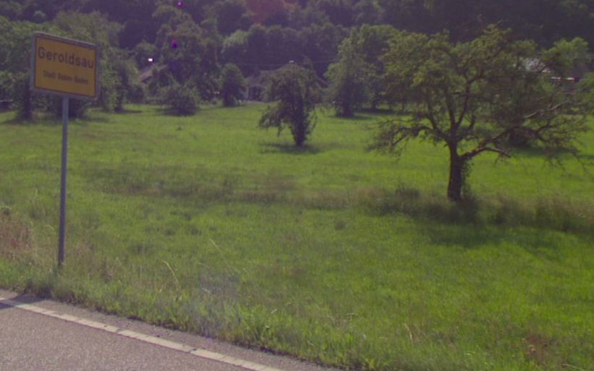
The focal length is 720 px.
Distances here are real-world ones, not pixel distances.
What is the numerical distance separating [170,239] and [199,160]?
20.0 m

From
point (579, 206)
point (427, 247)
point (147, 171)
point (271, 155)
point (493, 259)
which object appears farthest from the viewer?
point (271, 155)

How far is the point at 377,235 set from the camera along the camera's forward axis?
23.2 metres

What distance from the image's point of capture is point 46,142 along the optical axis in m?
46.6

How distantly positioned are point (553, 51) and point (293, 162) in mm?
22915

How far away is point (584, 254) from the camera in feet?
71.4

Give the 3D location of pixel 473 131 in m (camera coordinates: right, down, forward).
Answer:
(5.96, -1.88, 26.65)

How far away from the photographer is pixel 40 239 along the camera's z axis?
18673mm

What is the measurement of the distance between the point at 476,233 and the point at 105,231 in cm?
1138

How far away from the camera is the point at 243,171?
37.1 meters

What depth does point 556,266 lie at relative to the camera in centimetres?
2034

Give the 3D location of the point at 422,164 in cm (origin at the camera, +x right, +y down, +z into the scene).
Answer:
(678, -120, 4263)

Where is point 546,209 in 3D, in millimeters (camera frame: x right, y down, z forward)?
(8449, 706, 27433)

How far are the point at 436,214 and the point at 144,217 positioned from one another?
10.3 meters

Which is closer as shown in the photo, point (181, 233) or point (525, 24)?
point (181, 233)

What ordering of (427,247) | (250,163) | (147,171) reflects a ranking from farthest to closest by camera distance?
(250,163) > (147,171) > (427,247)

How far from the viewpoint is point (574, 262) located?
20.6m

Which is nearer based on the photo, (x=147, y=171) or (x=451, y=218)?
(x=451, y=218)

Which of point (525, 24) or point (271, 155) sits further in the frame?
point (271, 155)

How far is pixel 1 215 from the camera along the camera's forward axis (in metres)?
18.4

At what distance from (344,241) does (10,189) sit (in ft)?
45.9

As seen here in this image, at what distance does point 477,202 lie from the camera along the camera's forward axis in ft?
93.6

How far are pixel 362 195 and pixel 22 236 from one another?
1617 cm
